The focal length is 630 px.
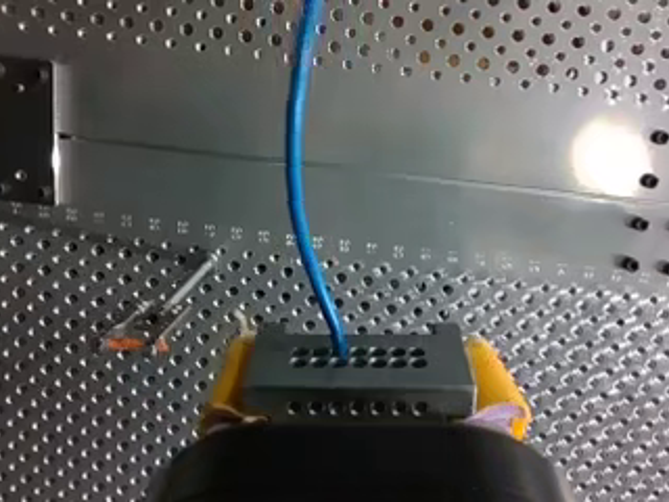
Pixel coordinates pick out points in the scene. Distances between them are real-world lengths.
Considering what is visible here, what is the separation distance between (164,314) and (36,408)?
0.231m

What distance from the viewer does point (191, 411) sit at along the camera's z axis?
0.499m

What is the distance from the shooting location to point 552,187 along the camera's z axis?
443 millimetres

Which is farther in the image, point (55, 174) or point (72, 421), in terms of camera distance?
point (72, 421)

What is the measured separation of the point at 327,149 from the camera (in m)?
0.444

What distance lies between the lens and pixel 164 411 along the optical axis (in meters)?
0.500

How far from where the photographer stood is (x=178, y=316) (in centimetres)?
34.5

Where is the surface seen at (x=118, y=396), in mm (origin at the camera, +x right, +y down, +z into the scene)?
(-171, 115, 499)

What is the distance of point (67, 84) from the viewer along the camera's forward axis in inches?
17.45

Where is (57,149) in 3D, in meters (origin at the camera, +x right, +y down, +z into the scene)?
(-0.195, -0.071, 0.453)

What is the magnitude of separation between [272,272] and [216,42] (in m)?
0.164

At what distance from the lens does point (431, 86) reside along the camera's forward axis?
1.413 feet

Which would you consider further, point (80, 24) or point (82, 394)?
point (82, 394)

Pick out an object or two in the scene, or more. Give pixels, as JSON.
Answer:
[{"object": "blue cable", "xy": [293, 178]}, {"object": "dark grey connector", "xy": [358, 364]}]

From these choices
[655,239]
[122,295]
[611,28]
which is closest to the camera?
[611,28]

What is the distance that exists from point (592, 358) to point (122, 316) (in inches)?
14.13

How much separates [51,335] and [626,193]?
17.26 inches

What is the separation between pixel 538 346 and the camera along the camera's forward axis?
472mm
